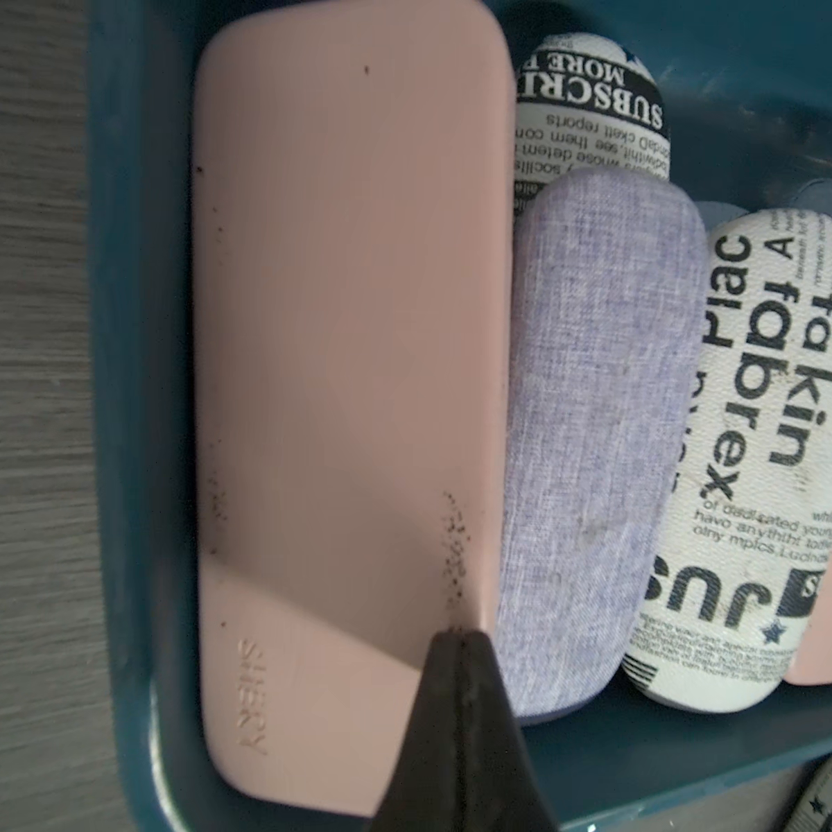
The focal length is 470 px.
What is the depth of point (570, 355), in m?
0.11
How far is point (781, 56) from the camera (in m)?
0.17
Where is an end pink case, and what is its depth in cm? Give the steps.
Position in the image: (349, 361)
Edges: (195, 404), (506, 409)
Span in the image = sqrt((506 - 195)**2 + (409 - 404)**2) = 311 px
Physical span ~ 6.4 cm
Distance = focal length * physical span / span in the image = 470 * 6.4 / 311 = 9.7 cm
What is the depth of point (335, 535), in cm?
9.4
